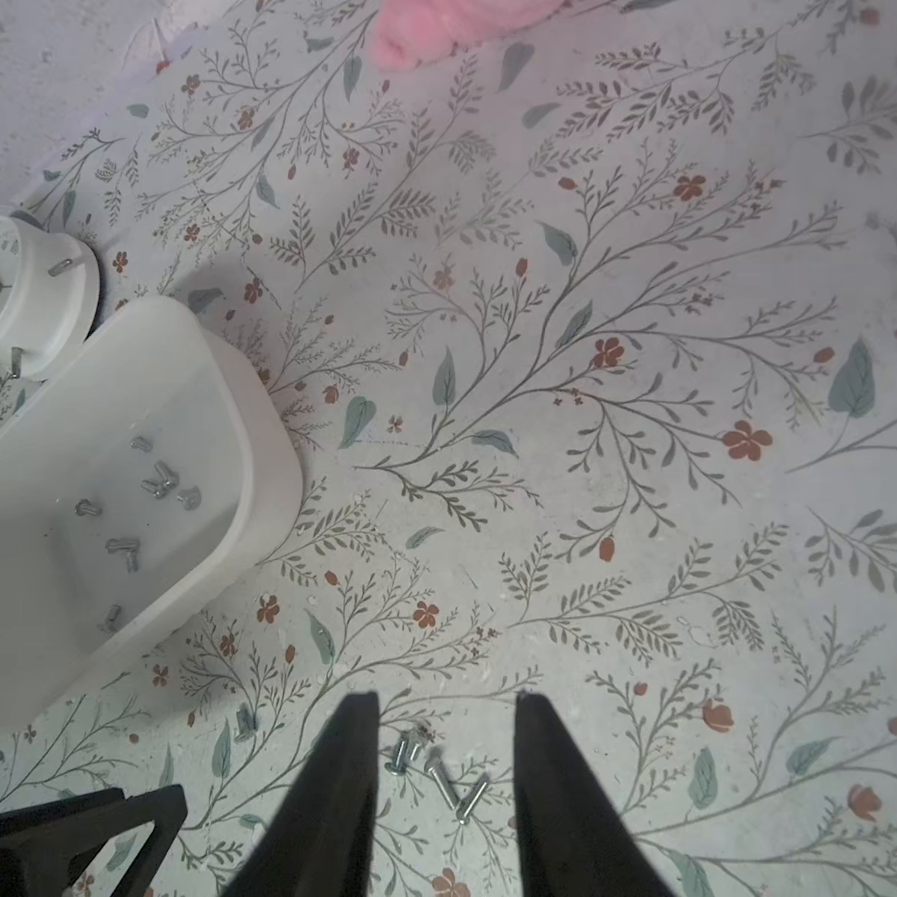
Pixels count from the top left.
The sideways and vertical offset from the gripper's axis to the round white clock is 30.9cm left and 0.7cm up.
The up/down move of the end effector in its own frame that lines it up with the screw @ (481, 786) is 16.8cm down.
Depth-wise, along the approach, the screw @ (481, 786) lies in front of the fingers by 8.9cm.
